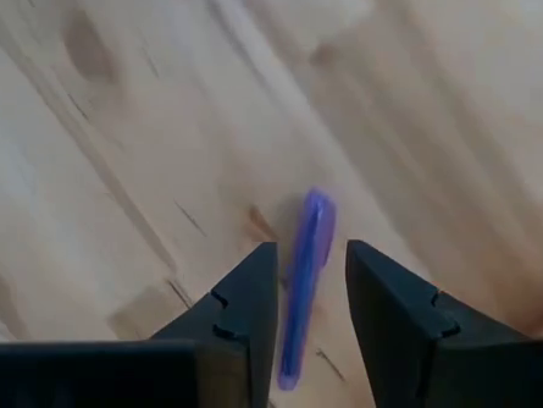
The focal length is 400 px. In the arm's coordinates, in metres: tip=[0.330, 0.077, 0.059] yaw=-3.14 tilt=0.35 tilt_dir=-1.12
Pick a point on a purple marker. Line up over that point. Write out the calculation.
Purple marker: pixel (317, 216)
Where the gripper would land: (326, 224)
Gap right in the picture ≈ -0.003 m
Gap up in the picture ≈ 0.003 m
Picture right, in the arm's axes = (cos(yaw), sin(yaw)) = (cos(-3.14), sin(-3.14)) = (-1.000, -0.002)
Picture up, in the arm's axes = (-sin(yaw), cos(yaw)) = (0.002, -1.000)
Move = gap right · picture right + gap up · picture up = -0.003 · (-1.000, -0.002) + 0.003 · (0.002, -1.000) = (0.003, -0.003) m
Goal = tip + move = (0.330, 0.077) + (0.003, -0.003) = (0.333, 0.074) m
Length of the move = √(0.003² + (-0.003)²) = 0.004 m
Already lined up (within 0.02 m)? 0.004 < 0.02, so yes
